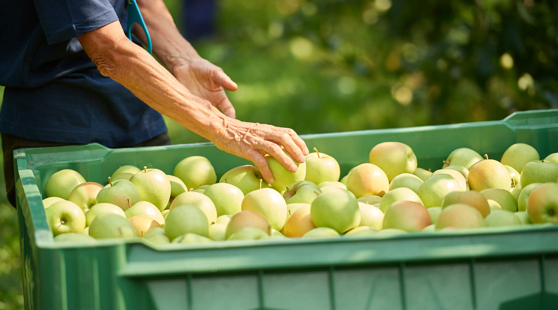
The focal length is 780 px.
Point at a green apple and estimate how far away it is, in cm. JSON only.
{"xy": [245, 178], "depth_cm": 119.6}
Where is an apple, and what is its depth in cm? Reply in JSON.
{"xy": [393, 158], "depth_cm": 122.6}
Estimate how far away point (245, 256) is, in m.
0.843
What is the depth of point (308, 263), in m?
0.840
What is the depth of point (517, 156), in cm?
122.9
